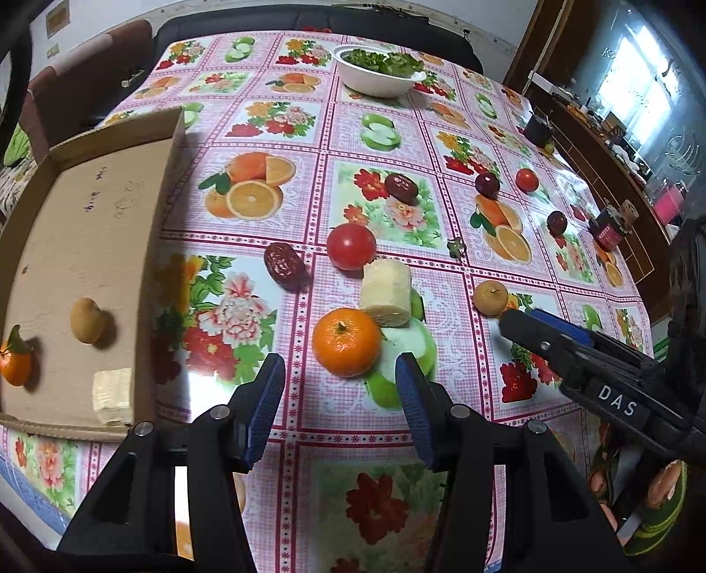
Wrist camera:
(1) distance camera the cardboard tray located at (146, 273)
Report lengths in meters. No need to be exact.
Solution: about 0.12m
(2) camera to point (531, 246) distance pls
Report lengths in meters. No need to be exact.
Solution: about 0.23m
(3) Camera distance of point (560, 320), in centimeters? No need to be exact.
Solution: about 15cm
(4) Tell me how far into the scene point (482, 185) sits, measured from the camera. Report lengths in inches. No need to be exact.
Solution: about 10in
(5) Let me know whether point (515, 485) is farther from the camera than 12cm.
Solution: no
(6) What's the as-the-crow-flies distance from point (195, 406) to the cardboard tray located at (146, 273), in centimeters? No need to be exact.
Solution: about 8cm
